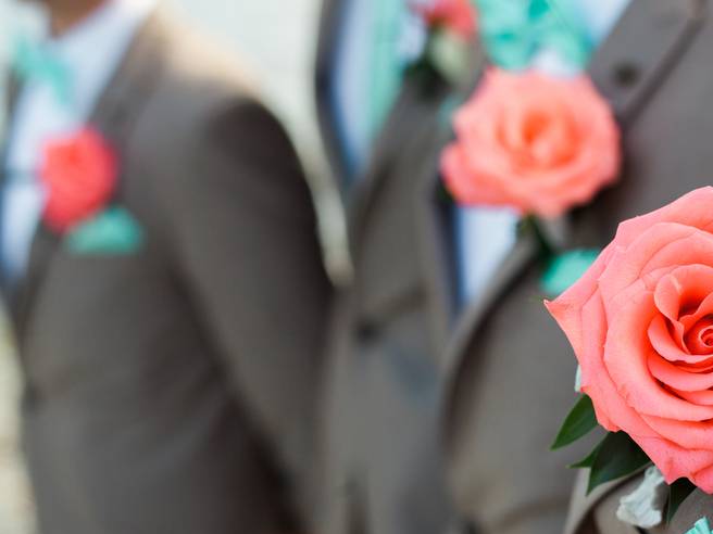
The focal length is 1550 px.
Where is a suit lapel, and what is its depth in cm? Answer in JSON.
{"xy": [113, 131], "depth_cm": 181.7}
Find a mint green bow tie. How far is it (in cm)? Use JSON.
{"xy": [41, 67], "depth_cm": 188.1}
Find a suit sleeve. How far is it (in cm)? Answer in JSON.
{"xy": [255, 278], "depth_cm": 179.7}
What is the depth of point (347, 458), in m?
1.747
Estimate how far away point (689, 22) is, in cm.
129.4
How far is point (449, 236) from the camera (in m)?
1.562
